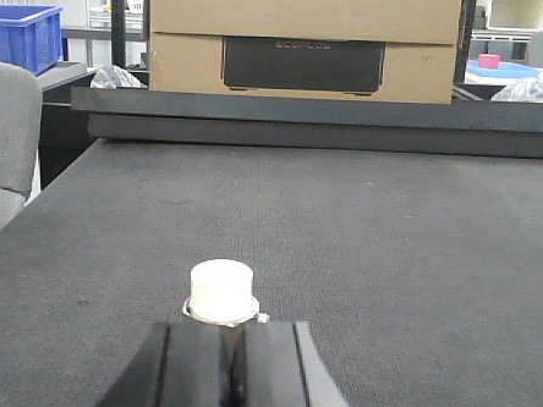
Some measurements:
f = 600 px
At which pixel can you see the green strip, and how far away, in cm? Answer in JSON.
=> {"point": null, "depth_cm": null}
Where in the image can you see the cardboard box? Answer in JSON.
=> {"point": [307, 23]}
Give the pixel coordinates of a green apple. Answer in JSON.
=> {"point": null}
